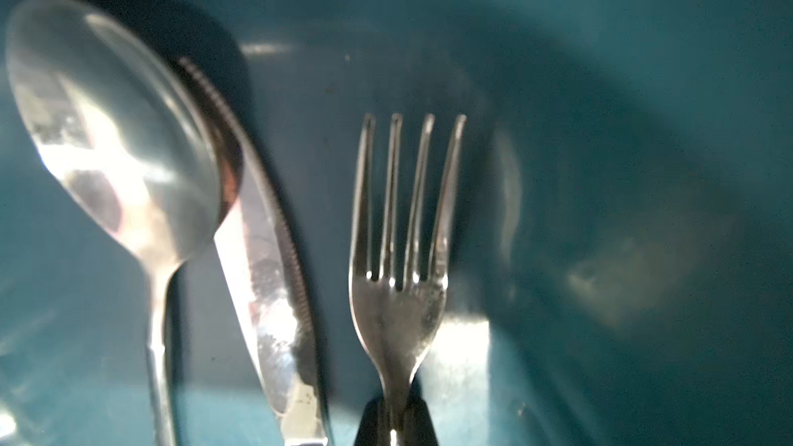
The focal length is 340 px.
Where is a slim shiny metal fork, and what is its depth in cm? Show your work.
Position in the image: (396, 307)
Endpoints: (353, 320), (437, 329)
Span in the image = √((437 - 353)² + (329 - 320)²) = 84 px
Real span ≈ 2.1 cm
Depth = focal length · real span / span in the image = 340 · 2.1 / 84 = 8.5 cm
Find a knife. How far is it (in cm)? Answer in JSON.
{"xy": [251, 239], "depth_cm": 7.6}
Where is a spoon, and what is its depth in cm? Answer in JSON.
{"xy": [113, 119], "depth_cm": 6.1}
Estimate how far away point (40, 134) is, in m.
0.062
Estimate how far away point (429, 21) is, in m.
0.062
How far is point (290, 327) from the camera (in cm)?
8.4
